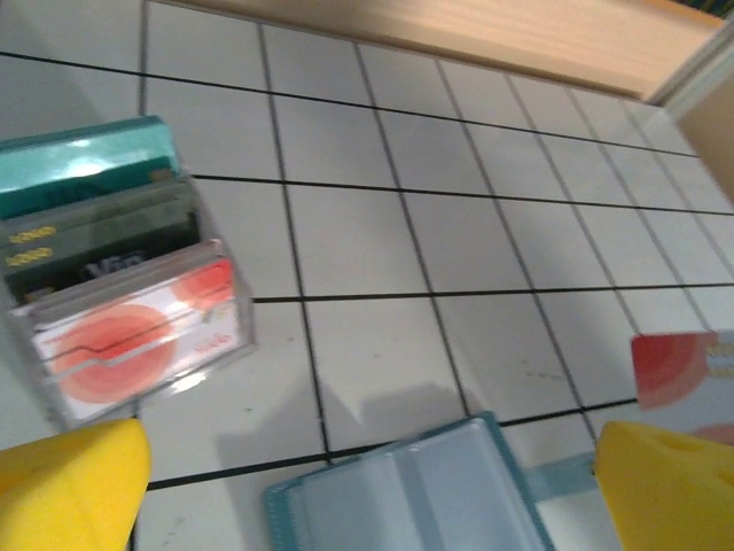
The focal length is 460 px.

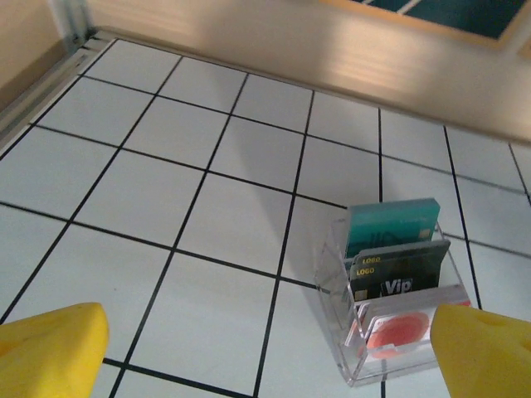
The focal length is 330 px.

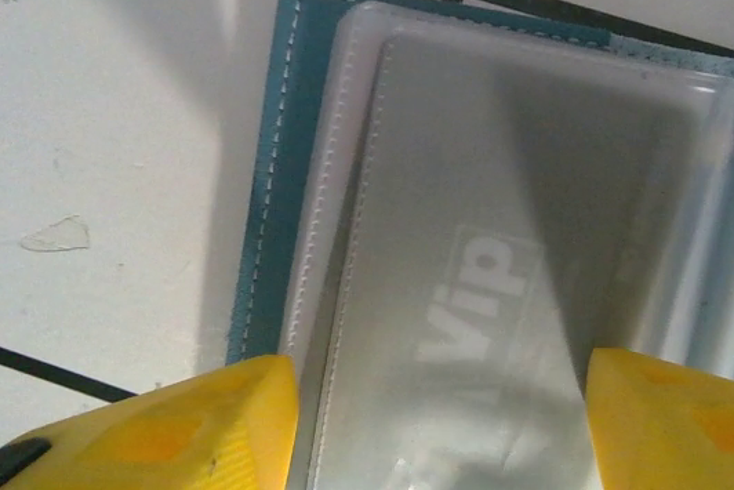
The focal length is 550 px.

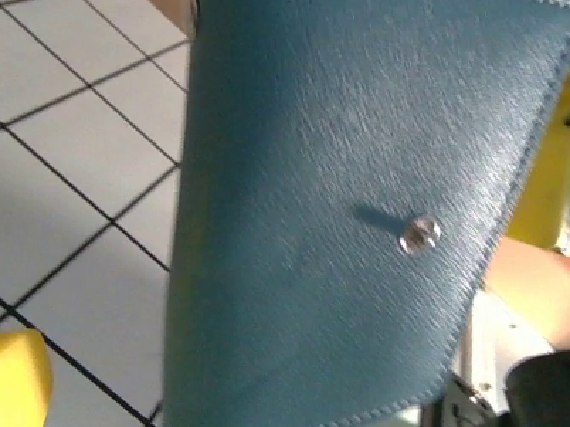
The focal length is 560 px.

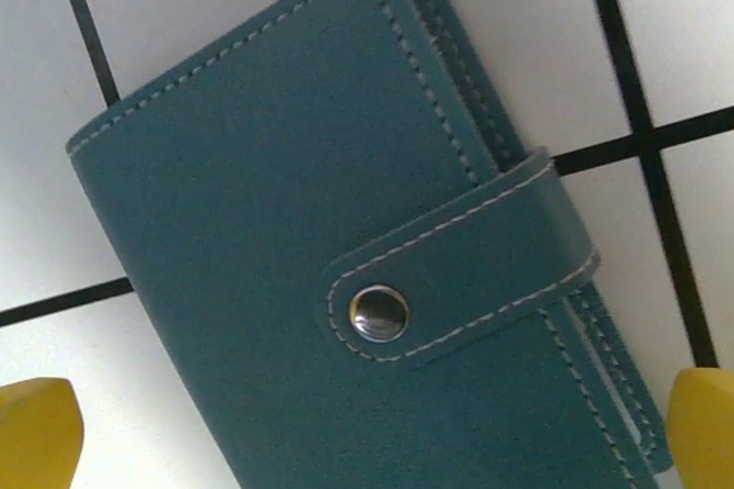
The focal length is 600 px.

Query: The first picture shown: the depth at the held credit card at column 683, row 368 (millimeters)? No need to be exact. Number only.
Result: 159
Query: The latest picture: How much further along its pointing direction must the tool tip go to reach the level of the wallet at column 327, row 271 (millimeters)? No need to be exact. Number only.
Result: 18
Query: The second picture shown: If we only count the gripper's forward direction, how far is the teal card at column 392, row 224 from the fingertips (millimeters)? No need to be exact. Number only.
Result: 168
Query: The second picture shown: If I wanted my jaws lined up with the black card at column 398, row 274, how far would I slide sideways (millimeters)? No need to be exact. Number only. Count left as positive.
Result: -106
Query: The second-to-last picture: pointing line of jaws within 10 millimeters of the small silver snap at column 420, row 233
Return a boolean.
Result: False
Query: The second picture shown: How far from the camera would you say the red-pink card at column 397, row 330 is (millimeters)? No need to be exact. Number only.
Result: 244
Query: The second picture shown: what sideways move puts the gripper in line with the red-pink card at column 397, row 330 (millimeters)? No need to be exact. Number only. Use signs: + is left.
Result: -97
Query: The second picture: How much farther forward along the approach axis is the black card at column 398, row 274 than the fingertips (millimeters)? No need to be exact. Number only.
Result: 142
